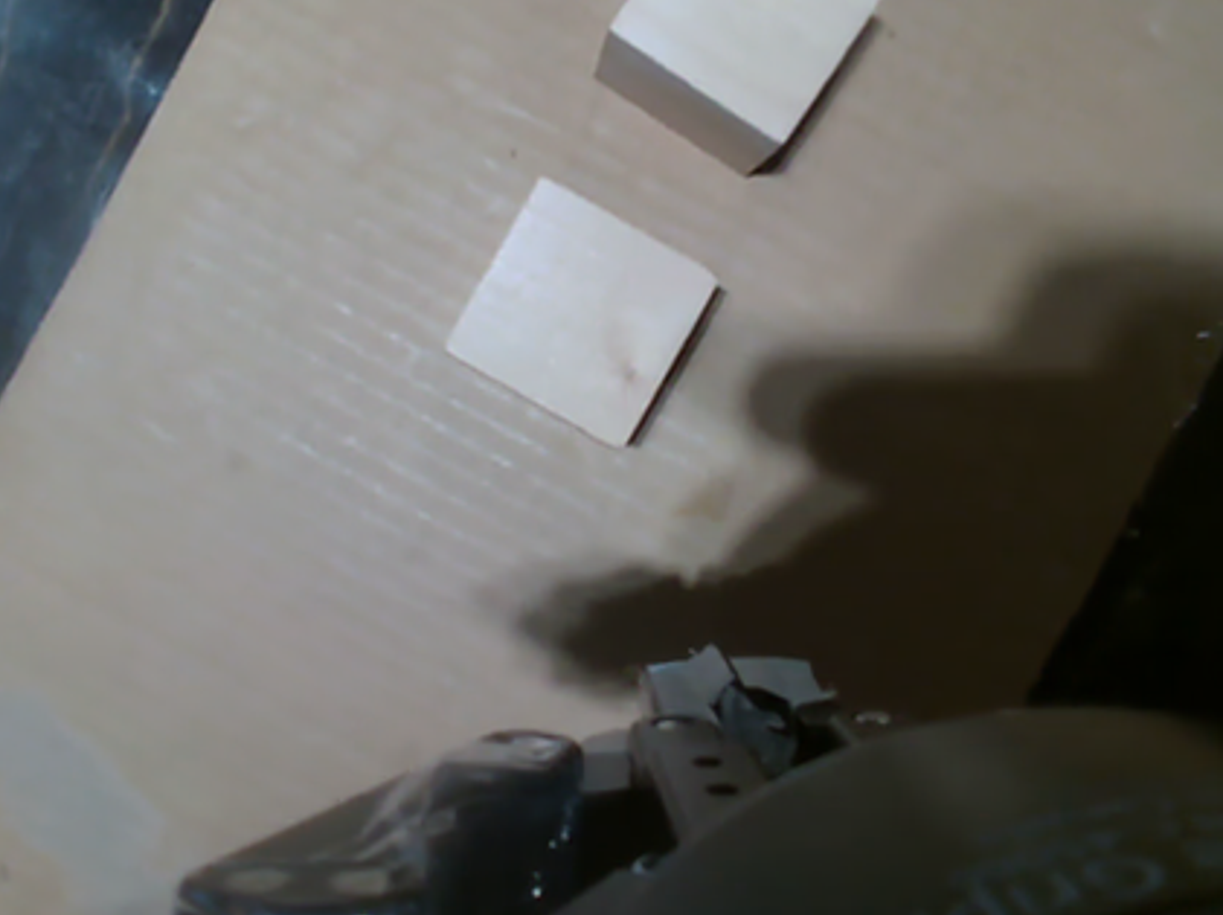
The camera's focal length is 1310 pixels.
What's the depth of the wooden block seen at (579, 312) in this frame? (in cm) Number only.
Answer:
32.5
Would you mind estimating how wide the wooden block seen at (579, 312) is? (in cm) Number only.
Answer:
5.0
